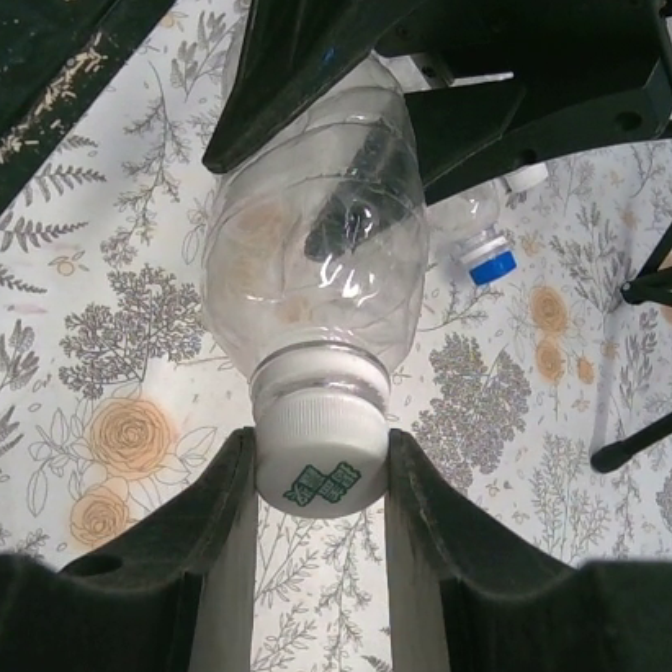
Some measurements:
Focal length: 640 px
If the bottle @ x=319, y=237 slid into the blue cap @ x=501, y=265, which way would the blue cap @ x=501, y=265 get knocked from the camera's view, right or left?
Right.

If the arm on the image's left takes whichever of the two is further left, which does it take, the white cap @ x=319, y=393 or the blue cap @ x=501, y=265?
The white cap.

Suppose a lens blur is added that grows stronger with distance from the camera. Which of the blue cap @ x=501, y=265 or the bottle @ x=319, y=237 would be less blurred?
The bottle.

For a product photo, which of the bottle @ x=319, y=237 or the white cap @ x=319, y=393 would fit in the smaller light tent?
The white cap.

Would a sleeve tailored to the bottle @ x=319, y=237 be too loose on the white cap @ x=319, y=393?
Yes.

